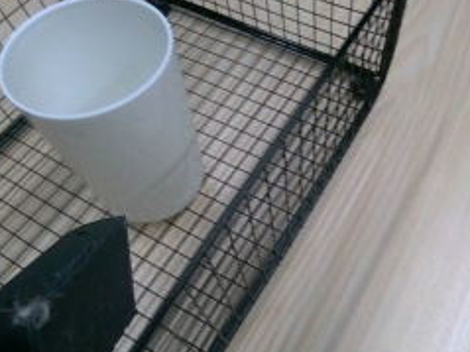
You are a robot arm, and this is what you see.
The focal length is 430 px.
width (the white cup located at (87, 69)): 64 mm
the white cup located at (87, 69) maximum length: 113 mm
sensor-to-white cup located at (87, 69) distance: 218 mm
